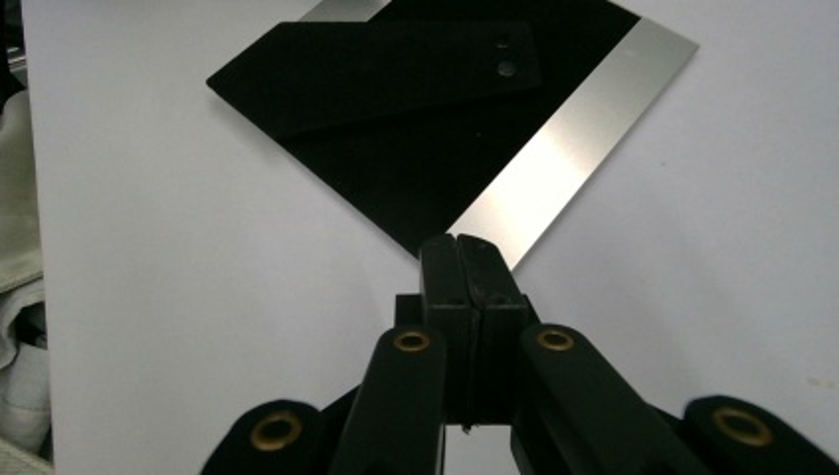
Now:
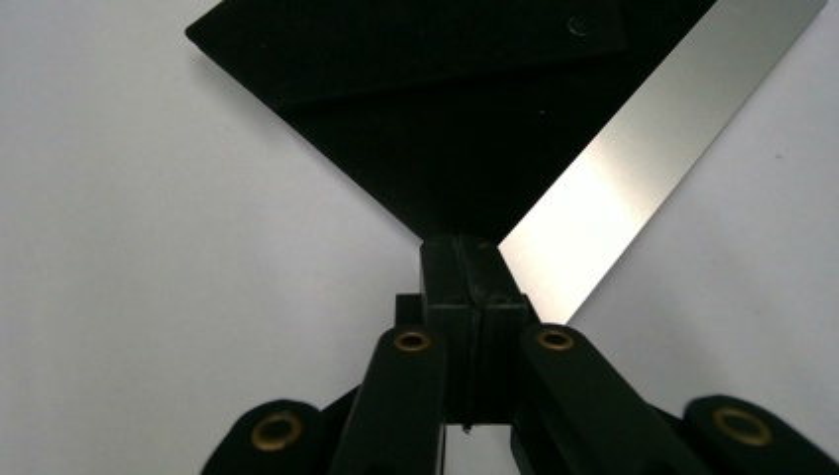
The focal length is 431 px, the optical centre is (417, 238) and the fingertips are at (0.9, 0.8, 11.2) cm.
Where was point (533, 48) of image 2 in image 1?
[471, 86]
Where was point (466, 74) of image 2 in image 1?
[420, 107]
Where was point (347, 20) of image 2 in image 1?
[329, 69]
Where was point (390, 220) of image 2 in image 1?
[364, 221]
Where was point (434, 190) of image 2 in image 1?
[398, 198]
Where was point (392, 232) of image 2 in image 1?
[367, 231]
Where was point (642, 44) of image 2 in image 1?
[555, 80]
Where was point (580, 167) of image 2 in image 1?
[507, 173]
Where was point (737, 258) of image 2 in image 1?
[629, 241]
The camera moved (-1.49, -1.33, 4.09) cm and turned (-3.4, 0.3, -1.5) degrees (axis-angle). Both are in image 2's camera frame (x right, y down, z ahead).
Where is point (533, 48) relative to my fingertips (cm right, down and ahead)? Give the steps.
Same point in image 1: (471, 86)
Lens distortion: small
Without the rotation = (471, 86) rotated by (3.4, -0.3, 1.5) degrees = (474, 58)
Parallax in x = 474 − 533 = -59 px
Pixels from centre = 474 − 417 = 57 px
Depth = (focal length × move right − pixels from centre × move ahead) ÷ parallax = (431 × (-1.49) − 57 × 4.09) ÷ (-59) = (-642.19 − 233.13) ÷ (-59) = -875.32 ÷ (-59) = 14.8 cm
Right of the camera = (x − centre x) × depth ÷ focal length = (533 − 417) × 14.8 ÷ 431 = 4.0 cm
Down from the camera = (y − centre y) × depth ÷ focal length = (48 − 238) × 14.8 ÷ 431 = -6.5 cm
From the fingertips = (right, down, depth) − fingertips = (4.0, -6.5, 14.8) − (0.9, 0.8, 11.2) = (3.1, -7.3, 3.6) cm
Would the fingertips close on that exact spot? no
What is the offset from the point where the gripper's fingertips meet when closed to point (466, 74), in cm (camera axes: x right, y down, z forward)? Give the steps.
Same point in image 1: (420, 107)
Lens distortion: small
Without the rotation = (420, 107) rotated by (3.4, -0.3, 1.5) degrees = (422, 79)
Parallax in x = 422 − 466 = -44 px
Pixels from centre = 422 − 417 = 5 px
Depth = (focal length × move right − pixels from centre × move ahead) ÷ parallax = (431 × (-1.49) − 5 × 4.09) ÷ (-44) = (-642.19 − 20.45) ÷ (-44) = -662.64 ÷ (-44) = 15.1 cm
Right of the camera = (x − centre x) × depth ÷ focal length = (466 − 417) × 15.1 ÷ 431 = 1.7 cm
Down from the camera = (y − centre y) × depth ÷ focal length = (74 − 238) × 15.1 ÷ 431 = -5.7 cm
From the fingertips = (right, down, depth) − fingertips = (1.7, -5.7, 15.1) − (0.9, 0.8, 11.2) = (0.8, -6.5, 3.9) cm
Would the fingertips close on that exact spot? no
